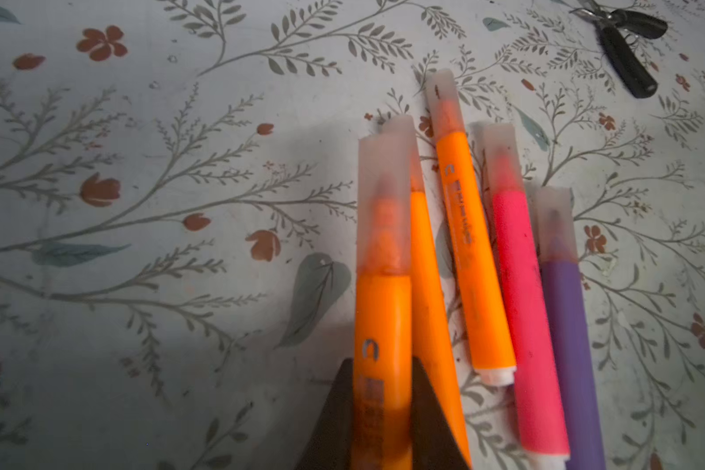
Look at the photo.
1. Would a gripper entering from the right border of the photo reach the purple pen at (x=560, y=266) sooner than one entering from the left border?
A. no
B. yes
B
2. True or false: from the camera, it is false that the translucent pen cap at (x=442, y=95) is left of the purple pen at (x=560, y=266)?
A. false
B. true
A
